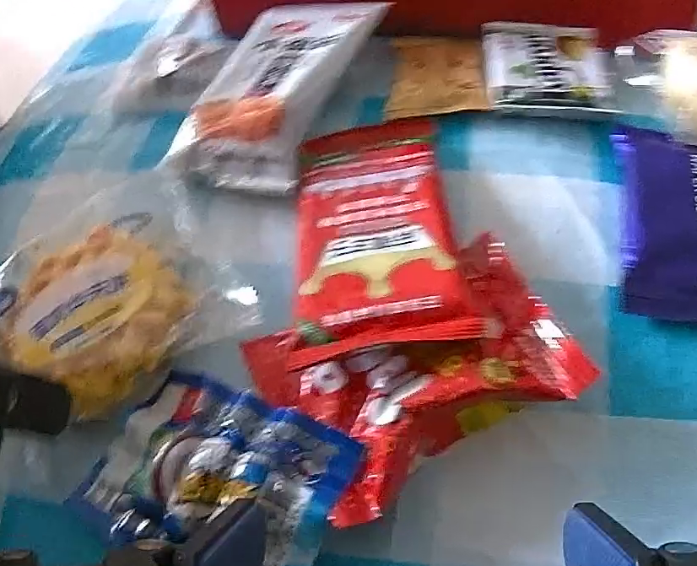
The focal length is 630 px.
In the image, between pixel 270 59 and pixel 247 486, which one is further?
pixel 270 59

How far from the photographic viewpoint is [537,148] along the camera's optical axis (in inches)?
10.73

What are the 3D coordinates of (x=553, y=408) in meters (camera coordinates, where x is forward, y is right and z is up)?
(0.204, 0.070, -0.042)

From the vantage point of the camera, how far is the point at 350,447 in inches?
7.57

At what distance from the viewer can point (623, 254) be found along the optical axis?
0.23m

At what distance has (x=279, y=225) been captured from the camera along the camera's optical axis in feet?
0.87

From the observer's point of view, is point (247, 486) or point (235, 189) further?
point (235, 189)

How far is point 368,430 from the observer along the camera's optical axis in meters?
0.19

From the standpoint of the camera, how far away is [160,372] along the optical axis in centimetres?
22.7

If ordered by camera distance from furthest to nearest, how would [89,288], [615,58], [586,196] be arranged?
[615,58], [586,196], [89,288]

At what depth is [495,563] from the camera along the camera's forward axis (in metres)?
0.18

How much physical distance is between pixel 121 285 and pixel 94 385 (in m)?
0.04

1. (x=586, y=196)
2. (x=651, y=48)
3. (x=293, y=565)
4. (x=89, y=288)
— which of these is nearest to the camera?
(x=293, y=565)

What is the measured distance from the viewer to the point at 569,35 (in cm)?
30.9

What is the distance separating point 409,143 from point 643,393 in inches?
5.70

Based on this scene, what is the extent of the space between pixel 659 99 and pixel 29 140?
1.189 ft

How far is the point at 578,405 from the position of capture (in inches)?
7.99

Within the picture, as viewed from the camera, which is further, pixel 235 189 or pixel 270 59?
pixel 270 59

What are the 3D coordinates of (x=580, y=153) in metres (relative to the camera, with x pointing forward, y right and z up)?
(0.268, 0.103, 0.061)

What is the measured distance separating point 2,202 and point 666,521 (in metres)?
0.36

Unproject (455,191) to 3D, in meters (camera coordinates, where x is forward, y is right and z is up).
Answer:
(0.262, 0.044, 0.039)

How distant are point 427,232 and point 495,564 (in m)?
0.12

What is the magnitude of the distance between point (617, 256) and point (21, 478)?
0.25 m
